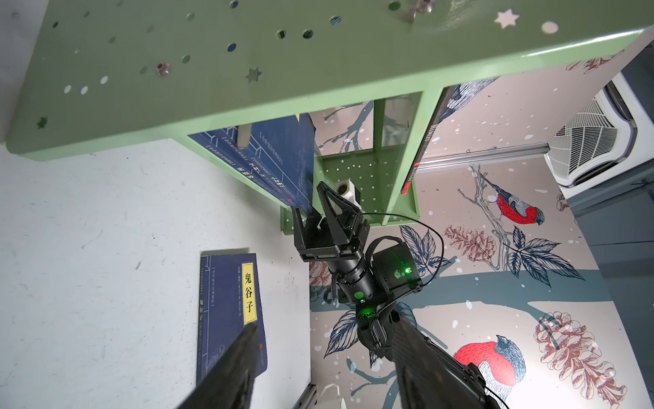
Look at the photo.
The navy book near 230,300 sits 353 mm from the camera.
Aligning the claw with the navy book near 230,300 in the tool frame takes 144 mm to the left and 200 mm down.
